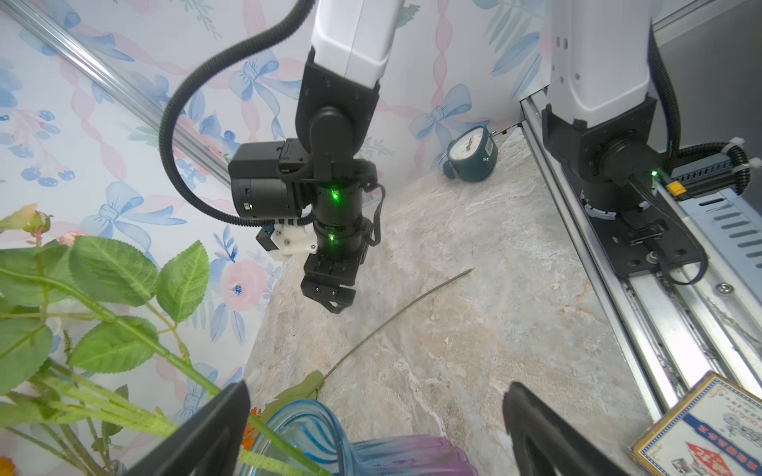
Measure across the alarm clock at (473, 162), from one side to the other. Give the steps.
True size ≈ 9.4 cm
Edge pixels: (457, 138), (484, 178)
Size in pixels = sqrt((484 - 457)^2 + (178 - 138)^2) = 48 px
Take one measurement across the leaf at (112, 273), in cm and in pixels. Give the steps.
True size ≈ 3.8 cm
Edge pixels: (108, 301), (118, 241)
Size in pixels = sqrt((118 - 108)^2 + (301 - 241)^2) = 61 px
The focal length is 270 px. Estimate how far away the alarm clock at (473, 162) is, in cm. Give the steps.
Depth = focal length * true size / size in pixels = 270 * 9.4 / 48 = 52.9 cm
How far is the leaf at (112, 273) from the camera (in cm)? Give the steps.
Depth = focal length * true size / size in pixels = 270 * 3.8 / 61 = 16.8 cm
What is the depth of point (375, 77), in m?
0.203
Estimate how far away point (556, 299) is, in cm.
32.0
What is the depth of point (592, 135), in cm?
24.8
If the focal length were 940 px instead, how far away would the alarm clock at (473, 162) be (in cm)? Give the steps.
Depth = focal length * true size / size in pixels = 940 * 9.4 / 48 = 184.1 cm
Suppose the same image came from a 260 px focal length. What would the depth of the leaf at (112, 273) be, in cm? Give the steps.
Depth = focal length * true size / size in pixels = 260 * 3.8 / 61 = 16.2 cm
